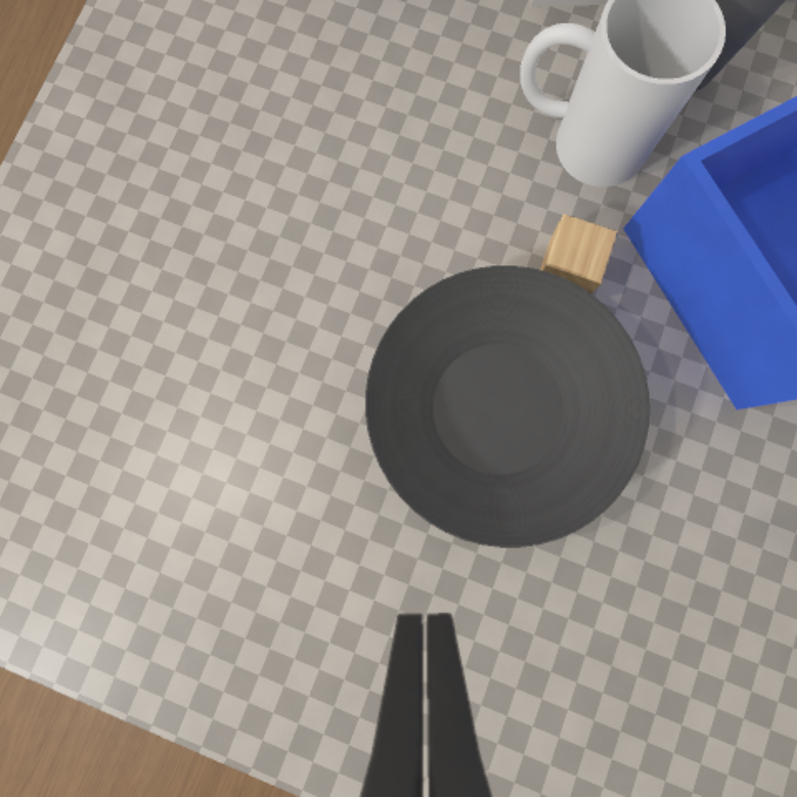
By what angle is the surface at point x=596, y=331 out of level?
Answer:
46°
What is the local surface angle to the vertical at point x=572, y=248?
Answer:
90°
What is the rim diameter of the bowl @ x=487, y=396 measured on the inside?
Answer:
6.5 inches
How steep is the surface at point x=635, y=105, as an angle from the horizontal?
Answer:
90°
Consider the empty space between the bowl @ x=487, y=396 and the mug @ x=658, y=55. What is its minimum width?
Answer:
3.6 inches
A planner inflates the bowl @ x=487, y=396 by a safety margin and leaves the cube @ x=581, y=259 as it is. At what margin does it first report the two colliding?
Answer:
0.4 inches
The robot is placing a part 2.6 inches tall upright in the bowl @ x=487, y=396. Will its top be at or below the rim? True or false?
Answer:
false
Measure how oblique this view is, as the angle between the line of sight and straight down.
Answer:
8°
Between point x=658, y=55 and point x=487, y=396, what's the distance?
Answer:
9.4 inches
